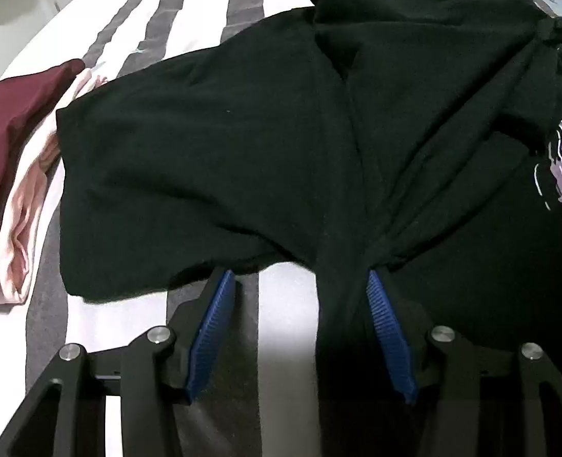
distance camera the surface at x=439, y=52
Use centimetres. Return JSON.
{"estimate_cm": 13.8}
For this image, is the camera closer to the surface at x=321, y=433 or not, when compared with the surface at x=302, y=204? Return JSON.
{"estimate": true}
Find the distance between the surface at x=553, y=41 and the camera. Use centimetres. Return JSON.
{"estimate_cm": 13.3}
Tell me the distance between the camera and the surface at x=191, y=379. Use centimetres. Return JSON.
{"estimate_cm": 7.2}
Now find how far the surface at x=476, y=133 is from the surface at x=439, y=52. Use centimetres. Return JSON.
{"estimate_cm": 5.2}
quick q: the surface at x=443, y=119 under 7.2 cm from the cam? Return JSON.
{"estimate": false}
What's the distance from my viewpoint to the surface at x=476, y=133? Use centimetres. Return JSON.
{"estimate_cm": 12.6}
